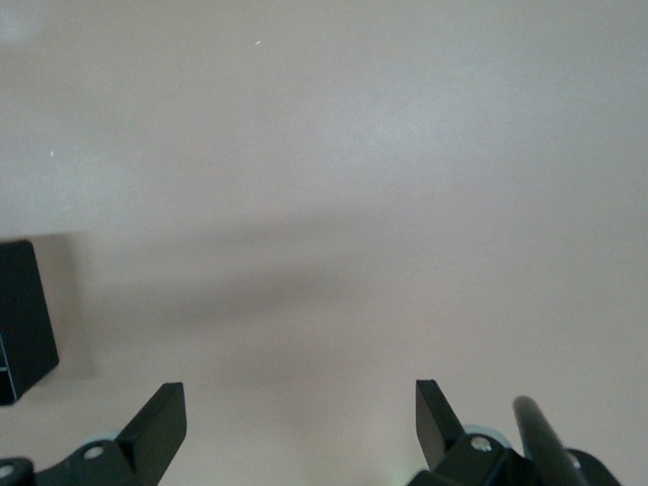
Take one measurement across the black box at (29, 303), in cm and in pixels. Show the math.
True span ≈ 22.8 cm
Edges: (29, 242), (29, 388)
Span in pixels = 388 − 242 = 146 px
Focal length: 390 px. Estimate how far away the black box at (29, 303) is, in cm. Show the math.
Depth = focal length × true span / span in pixels = 390 × 22.8 / 146 = 60.9 cm
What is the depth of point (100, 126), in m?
0.597
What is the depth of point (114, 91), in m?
0.586
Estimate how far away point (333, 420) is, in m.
0.667
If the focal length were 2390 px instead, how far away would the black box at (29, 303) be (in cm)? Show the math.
Depth = focal length × true span / span in pixels = 2390 × 22.8 / 146 = 373.2 cm
